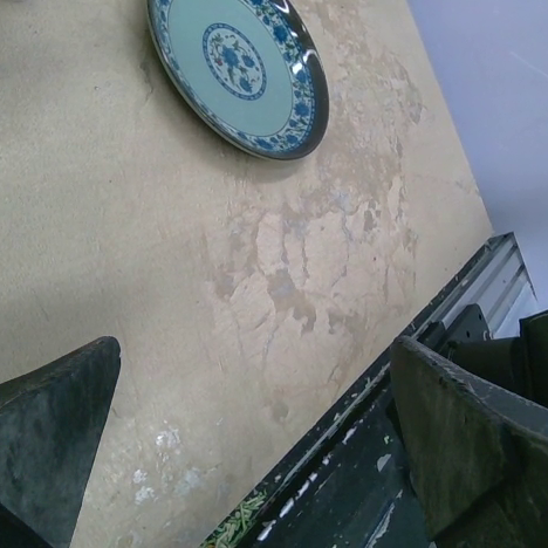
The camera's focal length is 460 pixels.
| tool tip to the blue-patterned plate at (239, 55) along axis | 234 millimeters |
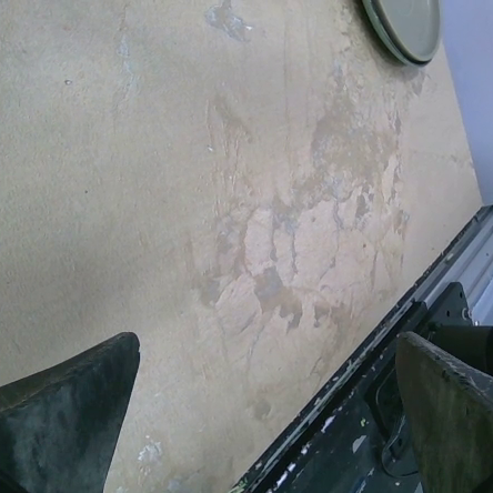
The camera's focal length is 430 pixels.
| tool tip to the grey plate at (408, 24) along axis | 378 millimeters |
